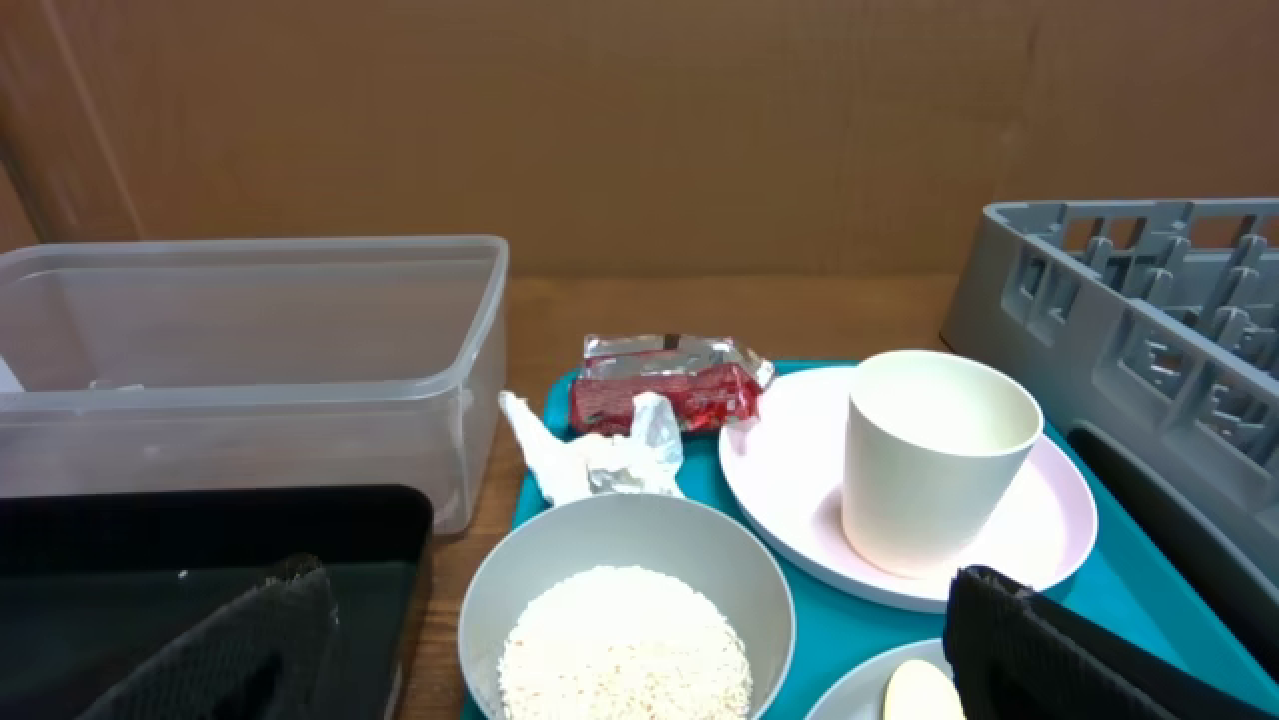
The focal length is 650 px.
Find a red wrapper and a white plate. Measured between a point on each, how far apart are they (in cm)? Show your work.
Red wrapper: at (704, 371), depth: about 36.9 cm
White plate: at (784, 449), depth: about 37.4 cm
Offset in the image plane: about 6.5 cm
Depth offset = 37.4 - 36.9 = 0.5 cm
Total distance = sqrt(offset in the image plane^2 + depth offset^2) = sqrt(6.5^2 + 0.5^2) = 6.5 cm
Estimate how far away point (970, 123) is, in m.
0.56
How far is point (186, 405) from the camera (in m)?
0.26
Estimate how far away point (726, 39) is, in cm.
52.5
